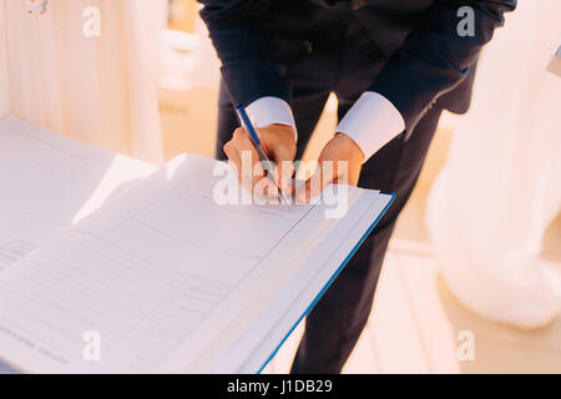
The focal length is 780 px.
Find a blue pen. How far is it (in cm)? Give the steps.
Position in the image: (259, 149)
Edges: (238, 105), (287, 205)
Apparent size = √((287 − 238)² + (205 − 105)²) = 111 px
Real size ≈ 12.8 cm
Distance = focal length × real size / apparent size = 780 × 12.8 / 111 = 89.9 cm
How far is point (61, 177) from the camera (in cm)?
97.1
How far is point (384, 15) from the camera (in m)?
1.03
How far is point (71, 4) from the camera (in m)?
1.04
